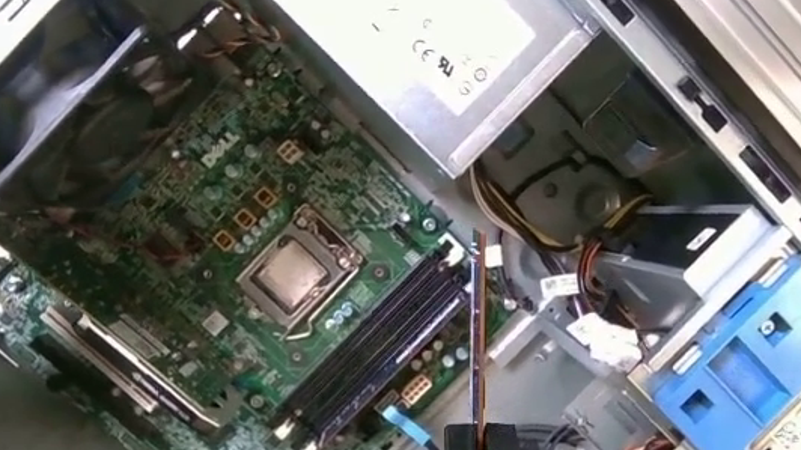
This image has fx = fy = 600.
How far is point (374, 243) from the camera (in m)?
0.373
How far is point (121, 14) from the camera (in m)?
0.223
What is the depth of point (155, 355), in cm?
31.2
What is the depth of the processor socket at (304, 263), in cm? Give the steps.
Actual span ≈ 6.7 cm
Opposite edges: (261, 309), (336, 231)
Apparent span = √((336 − 261)² + (309 − 231)²) = 108 px
Distance from the camera = focal length × actual span / apparent span = 600 × 6.7 / 108 = 37.2 cm
